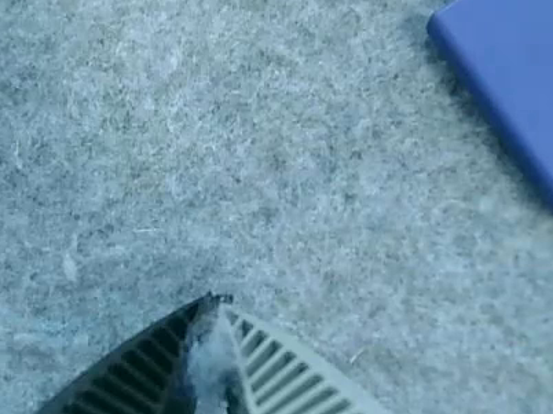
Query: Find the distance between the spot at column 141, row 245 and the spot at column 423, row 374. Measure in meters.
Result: 0.064 meters or so.
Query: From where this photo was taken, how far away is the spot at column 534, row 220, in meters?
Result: That's 0.121 meters.
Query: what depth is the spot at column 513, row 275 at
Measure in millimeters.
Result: About 121 millimeters from the camera.
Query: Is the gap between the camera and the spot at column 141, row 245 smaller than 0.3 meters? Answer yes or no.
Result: Yes
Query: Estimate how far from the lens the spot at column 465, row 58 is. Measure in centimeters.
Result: Somewhere near 11.7 centimeters.
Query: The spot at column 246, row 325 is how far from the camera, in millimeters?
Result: 115 millimeters, roughly.
